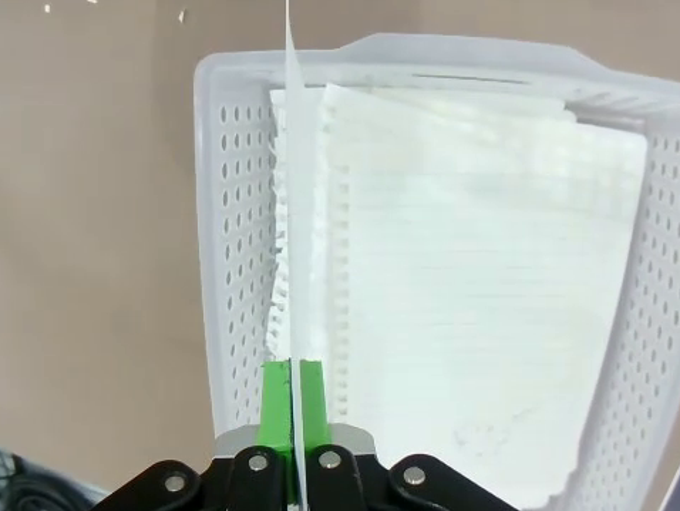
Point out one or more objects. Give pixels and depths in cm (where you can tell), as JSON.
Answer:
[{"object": "flat sheet", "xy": [289, 180]}, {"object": "white basket", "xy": [226, 208], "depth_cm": 22.1}]

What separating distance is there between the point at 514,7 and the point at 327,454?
8.78 inches

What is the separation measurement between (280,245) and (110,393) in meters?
0.19

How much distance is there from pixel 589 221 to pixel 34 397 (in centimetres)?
41.7

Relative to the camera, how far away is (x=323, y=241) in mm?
248

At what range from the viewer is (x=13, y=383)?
0.37m

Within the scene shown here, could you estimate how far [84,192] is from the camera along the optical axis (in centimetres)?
30.1

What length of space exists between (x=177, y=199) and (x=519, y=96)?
7.59 inches

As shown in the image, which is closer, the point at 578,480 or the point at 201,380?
the point at 578,480

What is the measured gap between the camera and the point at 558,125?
0.751 feet

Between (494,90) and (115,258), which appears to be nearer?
(494,90)

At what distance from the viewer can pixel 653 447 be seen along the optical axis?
19.1 cm

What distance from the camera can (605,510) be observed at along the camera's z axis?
22.6 centimetres

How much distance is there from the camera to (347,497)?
0.300 feet

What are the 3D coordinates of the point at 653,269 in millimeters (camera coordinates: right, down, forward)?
(147, 5, 212)

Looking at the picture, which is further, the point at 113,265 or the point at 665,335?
the point at 113,265

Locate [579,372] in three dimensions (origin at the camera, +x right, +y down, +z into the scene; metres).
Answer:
(0.132, 0.063, 0.261)

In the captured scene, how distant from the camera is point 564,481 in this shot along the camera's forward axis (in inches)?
10.96
